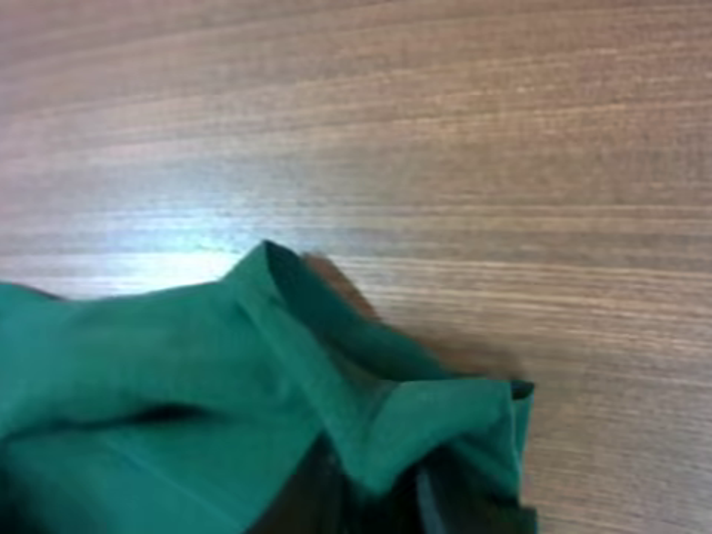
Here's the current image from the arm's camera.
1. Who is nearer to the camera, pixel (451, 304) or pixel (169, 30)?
Pixel (451, 304), I think.
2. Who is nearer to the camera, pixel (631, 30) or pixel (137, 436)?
Pixel (631, 30), I think.
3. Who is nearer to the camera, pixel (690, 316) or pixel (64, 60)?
Pixel (690, 316), I think.
